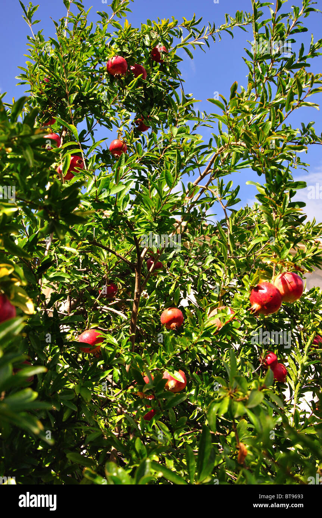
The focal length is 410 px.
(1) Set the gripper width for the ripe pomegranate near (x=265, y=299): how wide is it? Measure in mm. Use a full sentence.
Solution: Side to side, the width of the ripe pomegranate near (x=265, y=299) is about 82 mm.
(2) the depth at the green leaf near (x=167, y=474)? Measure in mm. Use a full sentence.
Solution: The green leaf near (x=167, y=474) lies at roughly 653 mm from the camera.
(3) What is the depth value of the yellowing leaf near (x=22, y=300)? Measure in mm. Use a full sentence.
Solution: The scene depth at the yellowing leaf near (x=22, y=300) is 676 mm.
